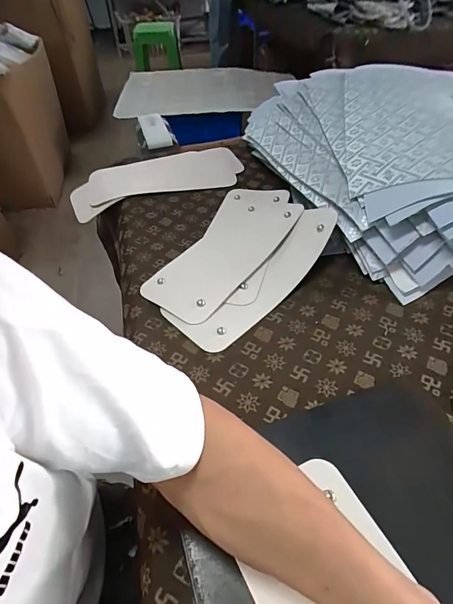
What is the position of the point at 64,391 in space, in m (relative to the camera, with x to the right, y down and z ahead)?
(-0.090, 0.050, 0.205)

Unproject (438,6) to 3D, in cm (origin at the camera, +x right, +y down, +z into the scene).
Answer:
(101.6, -141.2, 176.1)

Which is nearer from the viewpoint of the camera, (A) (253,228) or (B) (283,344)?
(B) (283,344)

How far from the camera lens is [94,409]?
21.8cm

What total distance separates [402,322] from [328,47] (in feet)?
5.964

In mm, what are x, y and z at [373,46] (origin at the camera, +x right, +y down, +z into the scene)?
(663, -1151, 1659)

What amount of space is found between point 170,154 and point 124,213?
231mm

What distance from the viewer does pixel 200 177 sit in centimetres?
89.7

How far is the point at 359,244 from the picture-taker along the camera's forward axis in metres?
0.543

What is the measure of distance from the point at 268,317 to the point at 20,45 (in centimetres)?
168.3

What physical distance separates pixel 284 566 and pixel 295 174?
579 mm

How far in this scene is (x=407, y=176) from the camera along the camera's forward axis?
20.11 inches

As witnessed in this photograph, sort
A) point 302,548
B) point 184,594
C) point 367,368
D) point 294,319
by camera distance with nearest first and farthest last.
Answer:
point 302,548 → point 184,594 → point 367,368 → point 294,319

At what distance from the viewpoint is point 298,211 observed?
627mm

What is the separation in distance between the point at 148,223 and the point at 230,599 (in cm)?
53.9

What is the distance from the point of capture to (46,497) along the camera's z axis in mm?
227

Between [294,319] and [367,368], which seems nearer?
[367,368]

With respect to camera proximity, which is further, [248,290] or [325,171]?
[325,171]

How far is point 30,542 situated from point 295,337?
35.3 centimetres

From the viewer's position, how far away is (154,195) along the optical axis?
0.705 meters

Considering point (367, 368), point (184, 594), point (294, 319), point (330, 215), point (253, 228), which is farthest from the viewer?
point (253, 228)

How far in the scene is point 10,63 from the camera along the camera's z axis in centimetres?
146.7

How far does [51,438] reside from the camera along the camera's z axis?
0.203 meters
